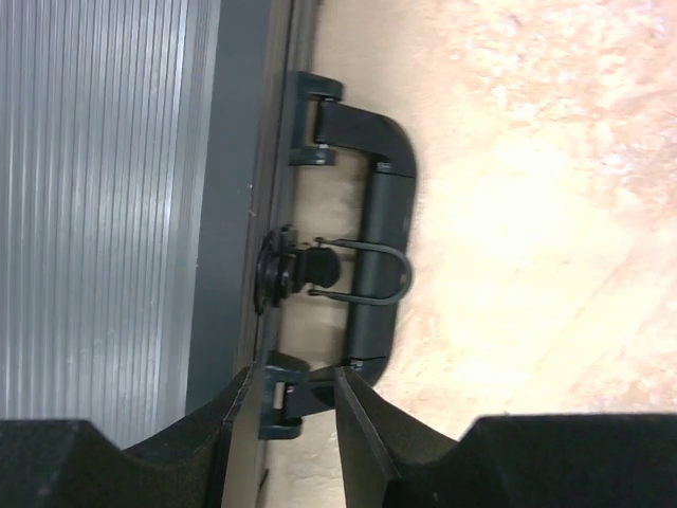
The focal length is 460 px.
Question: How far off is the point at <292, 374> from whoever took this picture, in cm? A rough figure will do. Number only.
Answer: 20

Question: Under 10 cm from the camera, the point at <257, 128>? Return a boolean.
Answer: False

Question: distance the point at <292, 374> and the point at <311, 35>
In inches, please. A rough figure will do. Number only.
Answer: 6

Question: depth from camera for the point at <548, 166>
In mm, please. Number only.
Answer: 229

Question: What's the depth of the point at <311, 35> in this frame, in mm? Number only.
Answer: 218

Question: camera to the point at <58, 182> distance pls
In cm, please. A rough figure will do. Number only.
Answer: 18

